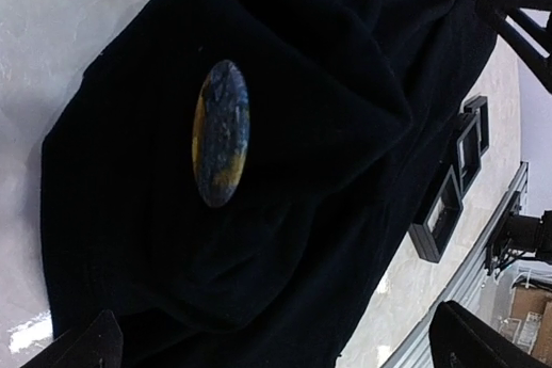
- Given the wrist camera frame, should the end effector be moved up or down to point directly at the brooch? Format: JSON
- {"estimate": "up"}
- Sideways move to line up with the brooch, please. I need it in centimeters. Format: JSON Positive means right.
- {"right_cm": -1.4}
- What distance along the pointing axis separates the jaws from the brooch? I need it in centimeters. Format: JSON
- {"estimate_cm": 3.2}
